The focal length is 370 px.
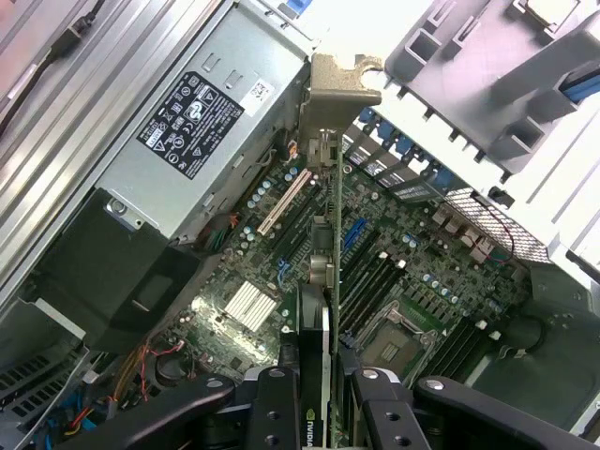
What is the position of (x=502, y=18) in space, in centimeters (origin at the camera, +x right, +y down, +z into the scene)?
(24.0, -25.0, 43.1)

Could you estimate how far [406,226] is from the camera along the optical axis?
41.7 centimetres

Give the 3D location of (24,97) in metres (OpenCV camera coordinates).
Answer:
(-0.313, -0.150, 0.416)

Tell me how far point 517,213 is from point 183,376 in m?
0.365

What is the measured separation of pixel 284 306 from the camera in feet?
1.353

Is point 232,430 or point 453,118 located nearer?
point 232,430

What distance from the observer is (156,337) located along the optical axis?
0.397 m

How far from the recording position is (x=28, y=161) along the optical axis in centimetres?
41.9

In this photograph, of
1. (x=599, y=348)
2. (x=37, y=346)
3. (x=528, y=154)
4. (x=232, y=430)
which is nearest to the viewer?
(x=232, y=430)

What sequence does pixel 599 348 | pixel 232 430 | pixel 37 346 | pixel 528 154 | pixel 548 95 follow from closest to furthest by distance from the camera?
1. pixel 232 430
2. pixel 599 348
3. pixel 37 346
4. pixel 548 95
5. pixel 528 154

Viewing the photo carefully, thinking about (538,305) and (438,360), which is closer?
(538,305)

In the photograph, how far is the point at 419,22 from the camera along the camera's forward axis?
420 millimetres

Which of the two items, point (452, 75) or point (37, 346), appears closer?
point (37, 346)

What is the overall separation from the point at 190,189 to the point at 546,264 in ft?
1.035

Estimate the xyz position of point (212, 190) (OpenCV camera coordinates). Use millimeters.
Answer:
(-67, -30, 284)

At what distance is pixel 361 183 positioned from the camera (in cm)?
41.5

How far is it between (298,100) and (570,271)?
0.864 ft

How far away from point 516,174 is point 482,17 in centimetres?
19.0

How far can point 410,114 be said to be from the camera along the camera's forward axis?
264 mm

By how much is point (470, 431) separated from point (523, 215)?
0.226 m

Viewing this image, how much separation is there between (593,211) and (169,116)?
49.2 cm

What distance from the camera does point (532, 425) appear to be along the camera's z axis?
8.1 centimetres

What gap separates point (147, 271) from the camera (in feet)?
0.870
